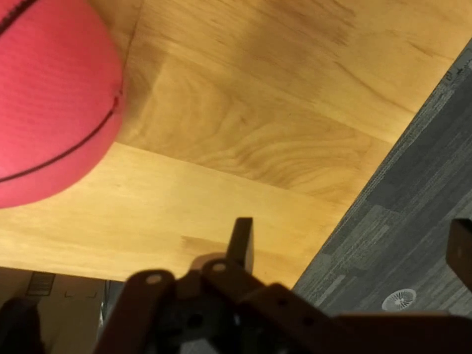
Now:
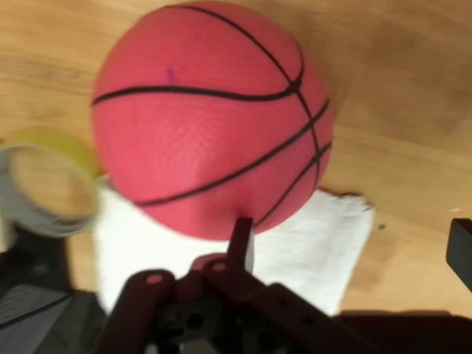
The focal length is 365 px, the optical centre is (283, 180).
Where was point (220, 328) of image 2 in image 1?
on the gripper
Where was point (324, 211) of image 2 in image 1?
out of view
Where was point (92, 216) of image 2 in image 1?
out of view
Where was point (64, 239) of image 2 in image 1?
out of view
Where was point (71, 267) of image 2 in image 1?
out of view
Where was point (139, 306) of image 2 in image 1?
on the gripper
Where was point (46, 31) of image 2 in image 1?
out of view
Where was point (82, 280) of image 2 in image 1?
out of view
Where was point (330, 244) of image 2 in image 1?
out of view
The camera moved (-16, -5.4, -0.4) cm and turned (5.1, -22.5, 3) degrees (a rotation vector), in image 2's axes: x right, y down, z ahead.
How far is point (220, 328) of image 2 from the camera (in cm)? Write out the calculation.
Same point in image 1: it moves with the camera, so can't triangulate
Estimated depth ~ 11.5 cm
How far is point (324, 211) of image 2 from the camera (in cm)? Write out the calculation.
Same point in image 1: out of view, so can't triangulate
Estimated depth ~ 28.2 cm
